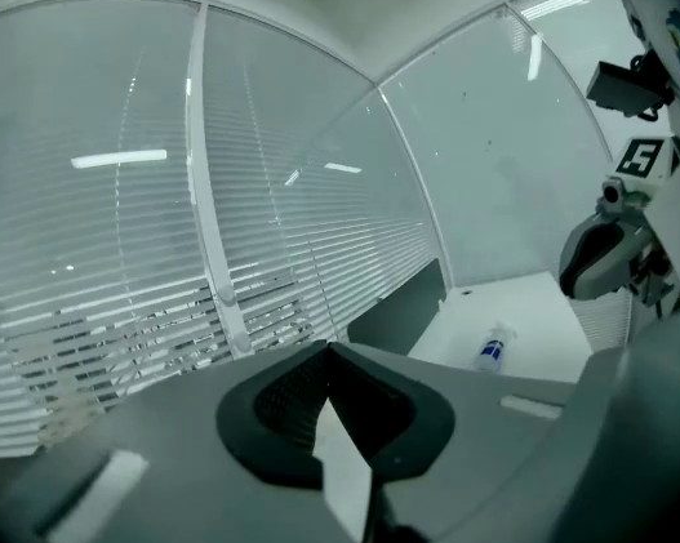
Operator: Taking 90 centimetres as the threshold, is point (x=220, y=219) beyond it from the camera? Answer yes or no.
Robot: No
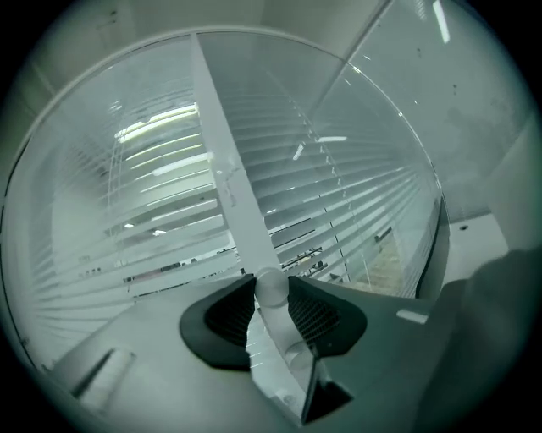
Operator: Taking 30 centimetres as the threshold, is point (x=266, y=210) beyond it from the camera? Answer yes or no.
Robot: No
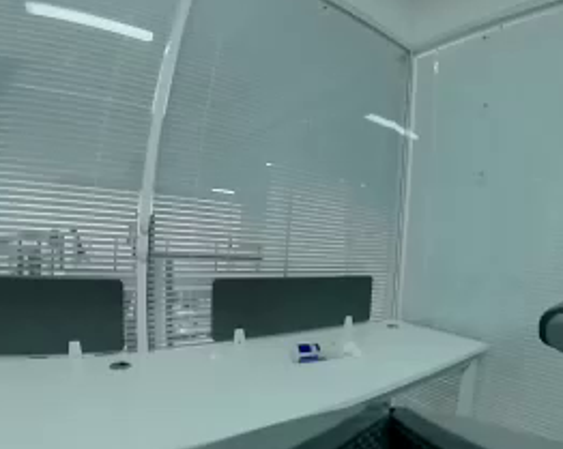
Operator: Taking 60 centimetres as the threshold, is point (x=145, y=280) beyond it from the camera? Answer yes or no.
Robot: Yes
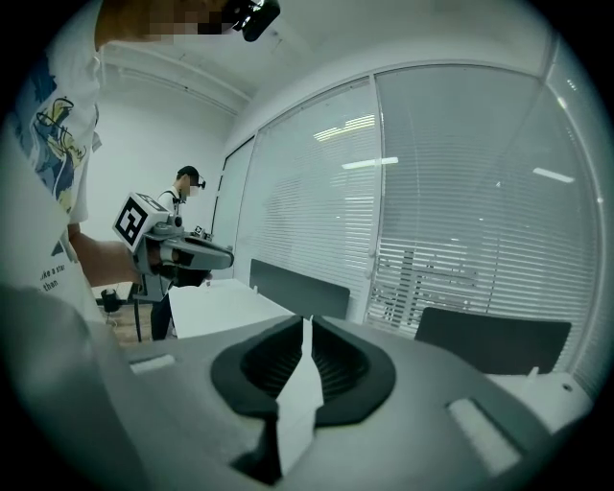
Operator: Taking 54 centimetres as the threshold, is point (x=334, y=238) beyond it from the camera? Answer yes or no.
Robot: Yes
